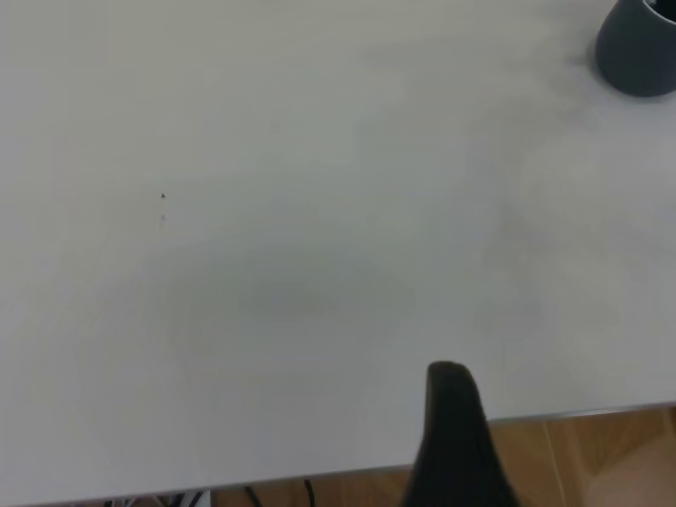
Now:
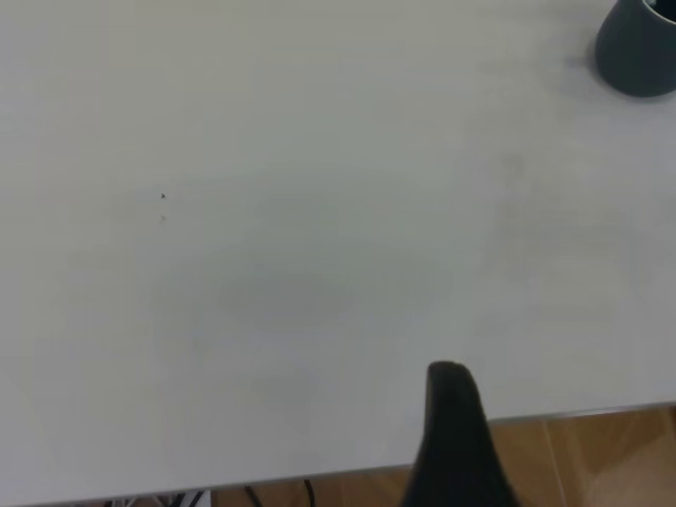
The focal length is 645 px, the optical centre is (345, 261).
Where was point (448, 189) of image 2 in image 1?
[448, 189]
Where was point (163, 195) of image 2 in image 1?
[162, 195]
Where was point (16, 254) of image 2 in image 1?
[15, 253]
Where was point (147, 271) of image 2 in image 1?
[146, 271]
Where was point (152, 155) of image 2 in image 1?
[152, 155]
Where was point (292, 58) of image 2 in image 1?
[291, 58]
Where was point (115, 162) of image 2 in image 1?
[114, 161]
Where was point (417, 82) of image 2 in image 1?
[417, 82]
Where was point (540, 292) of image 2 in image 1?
[540, 292]
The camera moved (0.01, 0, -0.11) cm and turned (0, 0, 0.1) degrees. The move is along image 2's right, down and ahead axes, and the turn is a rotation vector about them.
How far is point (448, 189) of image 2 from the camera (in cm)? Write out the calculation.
Match in image 1: (448, 189)
Lens distortion: small
With the camera's turn undone = (448, 189) rotated by (0, 0, -0.1) degrees = (448, 189)
Parallax in x = 448 - 448 = 0 px, too small to triangulate
Estimated depth ≈ 55.3 cm
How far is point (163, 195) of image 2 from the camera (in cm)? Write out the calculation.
Match in image 1: (162, 195)
Lens distortion: small
With the camera's turn undone = (162, 195) rotated by (0, 0, -0.1) degrees = (162, 195)
Parallax in x = 162 - 163 = -1 px, too small to triangulate
Estimated depth ≈ 54.0 cm
